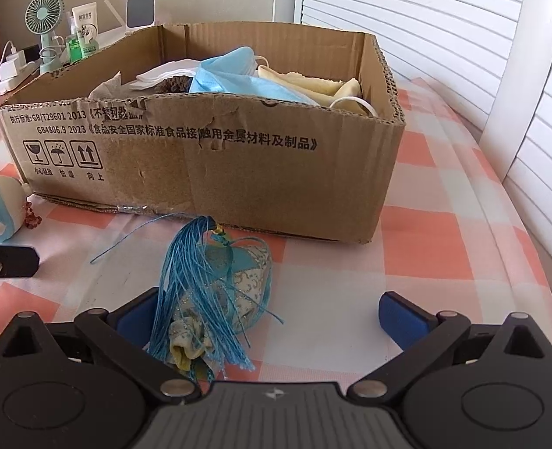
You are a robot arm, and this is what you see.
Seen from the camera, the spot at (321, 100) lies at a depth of 0.21 meters.
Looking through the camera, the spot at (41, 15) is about 0.49 meters away.
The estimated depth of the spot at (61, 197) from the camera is 0.19 meters.
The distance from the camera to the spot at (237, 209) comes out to 0.17 meters.
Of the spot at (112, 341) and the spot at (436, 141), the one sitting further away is the spot at (436, 141).
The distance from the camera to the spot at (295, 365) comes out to 0.13 meters.
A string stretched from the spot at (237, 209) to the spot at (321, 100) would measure 0.10 meters.
